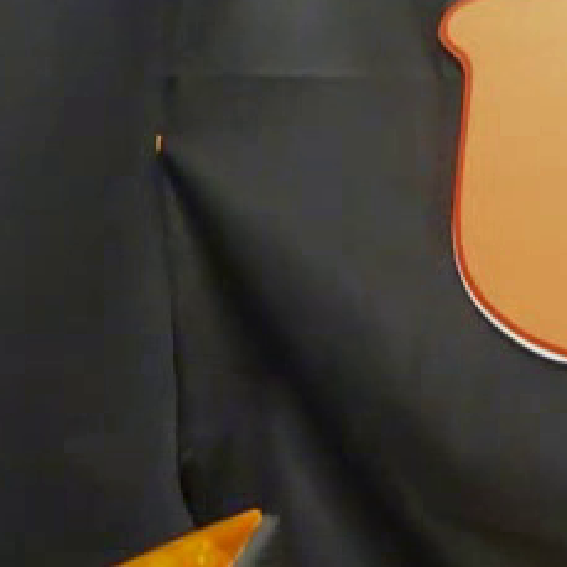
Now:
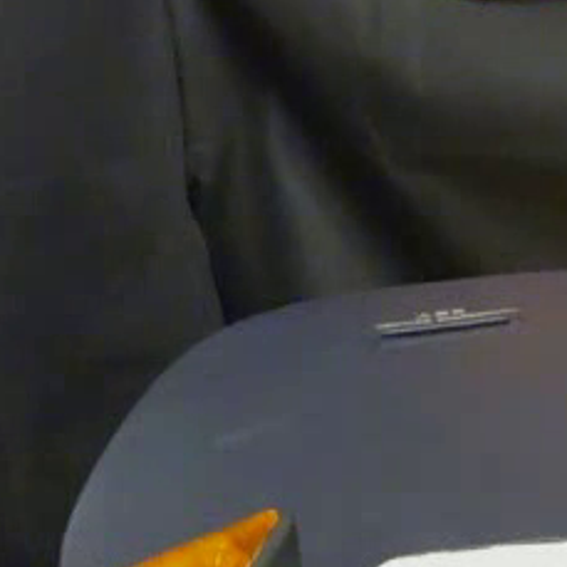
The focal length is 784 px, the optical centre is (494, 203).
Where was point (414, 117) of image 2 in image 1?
[451, 471]
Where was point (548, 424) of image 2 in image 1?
out of view
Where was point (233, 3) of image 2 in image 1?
[244, 279]
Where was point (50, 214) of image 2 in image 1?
[20, 487]
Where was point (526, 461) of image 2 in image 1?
out of view
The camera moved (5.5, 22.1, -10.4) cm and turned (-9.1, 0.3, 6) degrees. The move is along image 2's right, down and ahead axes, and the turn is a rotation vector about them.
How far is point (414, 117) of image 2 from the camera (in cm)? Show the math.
Match in image 1: (451, 471)
Lens distortion: too large to triangulate
Estimated depth ≈ 67.8 cm
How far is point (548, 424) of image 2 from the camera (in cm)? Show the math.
Match in image 1: out of view, so can't triangulate
Estimated depth ≈ 20.3 cm
